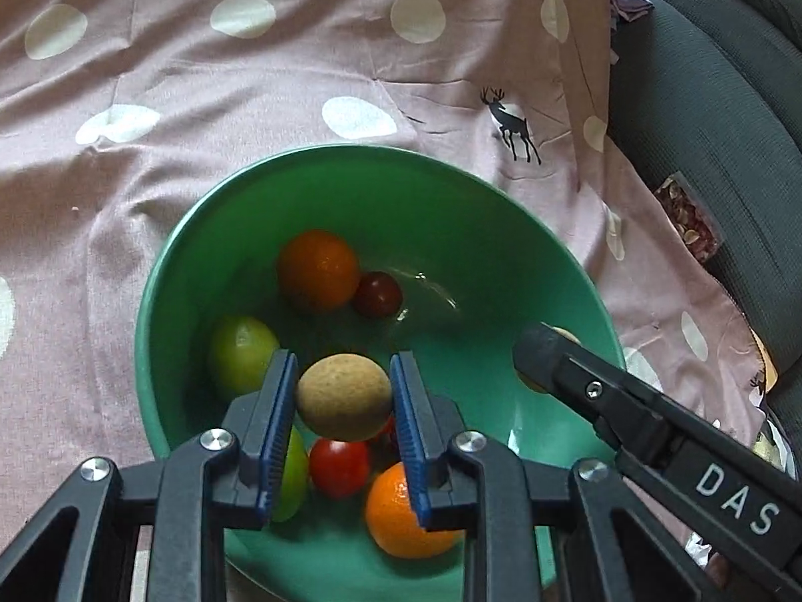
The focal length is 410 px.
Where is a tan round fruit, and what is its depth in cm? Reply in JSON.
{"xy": [345, 395], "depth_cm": 10.3}
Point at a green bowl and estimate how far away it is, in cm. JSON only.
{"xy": [478, 268], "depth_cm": 22.6}
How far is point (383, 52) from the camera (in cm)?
40.8
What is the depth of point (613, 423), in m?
0.08
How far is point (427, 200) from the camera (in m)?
0.21
